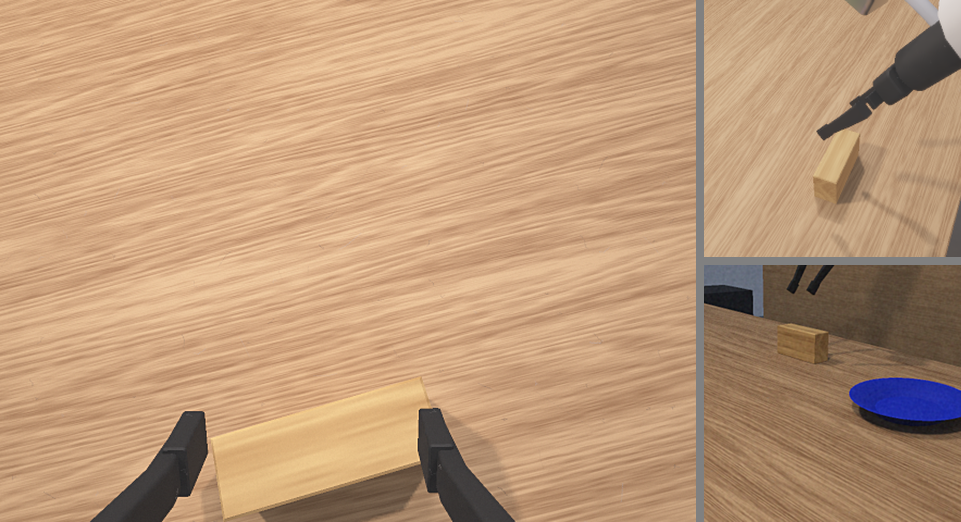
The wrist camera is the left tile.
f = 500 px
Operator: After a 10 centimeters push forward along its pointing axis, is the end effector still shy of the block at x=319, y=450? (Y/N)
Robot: N.
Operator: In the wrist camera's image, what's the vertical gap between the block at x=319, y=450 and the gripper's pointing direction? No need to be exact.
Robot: Down by 4 centimeters.
